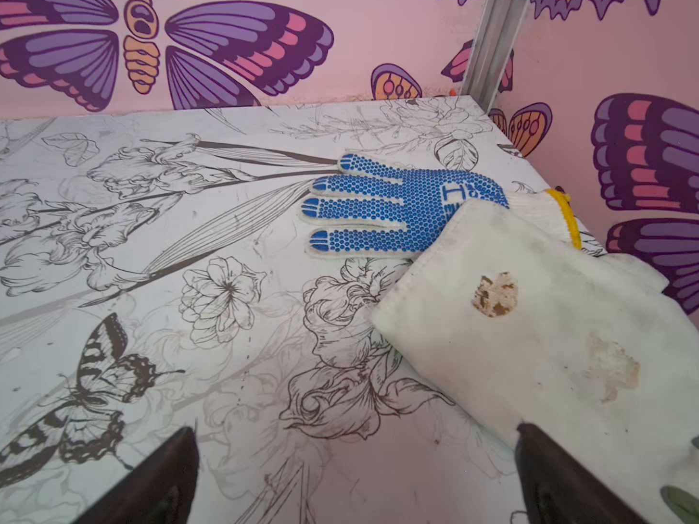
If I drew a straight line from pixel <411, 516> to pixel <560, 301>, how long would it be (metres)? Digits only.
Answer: 0.147
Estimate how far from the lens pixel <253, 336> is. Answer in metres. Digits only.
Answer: 0.200
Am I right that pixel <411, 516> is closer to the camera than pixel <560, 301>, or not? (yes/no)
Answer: Yes
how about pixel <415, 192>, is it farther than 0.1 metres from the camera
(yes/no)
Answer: Yes
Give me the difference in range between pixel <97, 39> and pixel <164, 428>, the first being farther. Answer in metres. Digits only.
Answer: 0.167
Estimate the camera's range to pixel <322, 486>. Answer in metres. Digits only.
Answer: 0.154
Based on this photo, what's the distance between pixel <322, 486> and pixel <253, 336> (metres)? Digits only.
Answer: 0.086
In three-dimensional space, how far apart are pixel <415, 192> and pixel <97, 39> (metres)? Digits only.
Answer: 0.356
